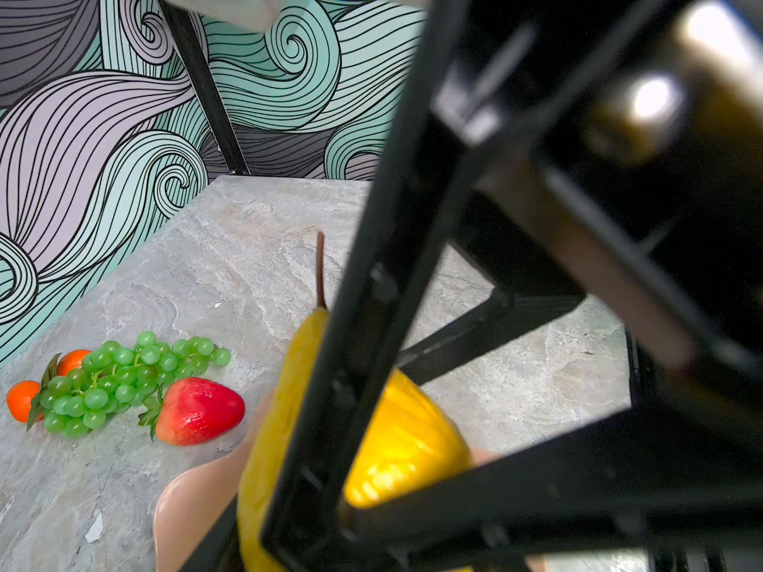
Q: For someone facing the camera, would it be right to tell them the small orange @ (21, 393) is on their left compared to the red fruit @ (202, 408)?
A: no
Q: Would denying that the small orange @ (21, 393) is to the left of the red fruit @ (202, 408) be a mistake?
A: yes
